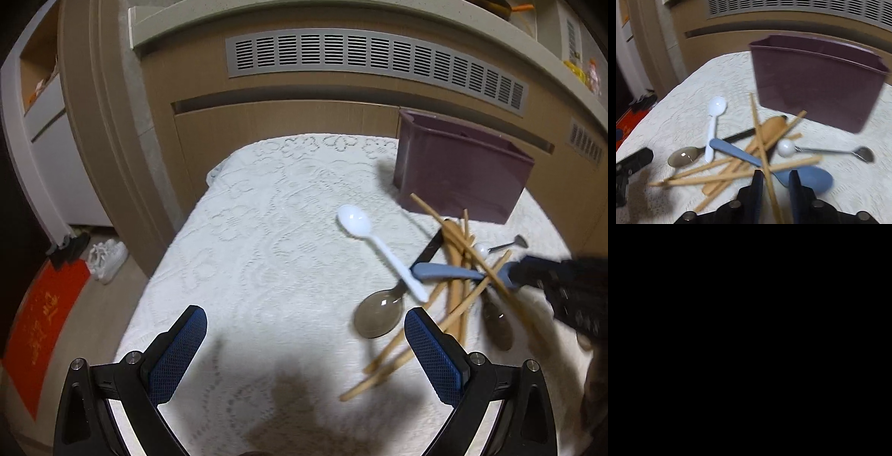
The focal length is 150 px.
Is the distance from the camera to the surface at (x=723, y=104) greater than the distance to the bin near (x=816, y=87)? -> yes
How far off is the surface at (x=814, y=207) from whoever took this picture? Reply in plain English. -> I'd say 2.6 inches.
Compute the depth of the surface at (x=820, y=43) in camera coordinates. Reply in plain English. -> I'd estimate 8.3 inches.
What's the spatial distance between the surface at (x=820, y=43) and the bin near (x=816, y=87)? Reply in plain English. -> Looks like 3.5 inches.
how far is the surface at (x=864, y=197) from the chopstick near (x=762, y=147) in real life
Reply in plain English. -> About 5.4 inches apart.
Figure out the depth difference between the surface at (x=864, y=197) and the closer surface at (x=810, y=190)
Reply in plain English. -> The surface at (x=864, y=197) sits 1.2 inches further back.
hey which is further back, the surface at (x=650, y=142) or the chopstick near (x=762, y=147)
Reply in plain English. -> Probably the surface at (x=650, y=142).
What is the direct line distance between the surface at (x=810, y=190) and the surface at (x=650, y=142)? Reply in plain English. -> About 11.1 inches.
